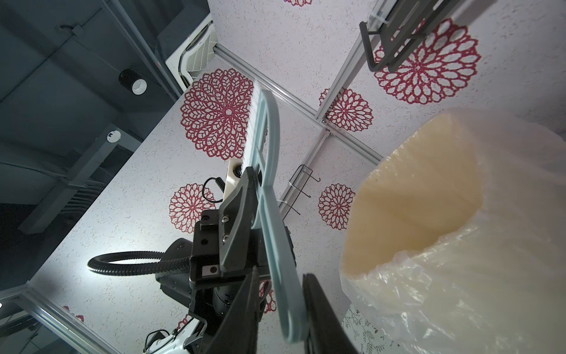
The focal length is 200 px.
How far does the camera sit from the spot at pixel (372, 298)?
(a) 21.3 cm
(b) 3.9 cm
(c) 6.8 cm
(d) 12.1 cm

a

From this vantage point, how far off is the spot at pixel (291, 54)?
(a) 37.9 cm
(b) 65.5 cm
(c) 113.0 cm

b

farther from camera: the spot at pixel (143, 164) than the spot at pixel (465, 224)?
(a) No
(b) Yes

b

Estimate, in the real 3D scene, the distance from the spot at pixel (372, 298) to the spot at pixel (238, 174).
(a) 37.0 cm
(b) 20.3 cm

b

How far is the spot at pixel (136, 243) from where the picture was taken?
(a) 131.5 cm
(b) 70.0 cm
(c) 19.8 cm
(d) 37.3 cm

b

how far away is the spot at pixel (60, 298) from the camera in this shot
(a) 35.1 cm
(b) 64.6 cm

b

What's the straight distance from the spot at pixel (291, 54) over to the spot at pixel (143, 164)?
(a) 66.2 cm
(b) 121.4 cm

a

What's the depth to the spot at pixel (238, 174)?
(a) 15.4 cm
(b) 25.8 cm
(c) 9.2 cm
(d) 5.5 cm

b

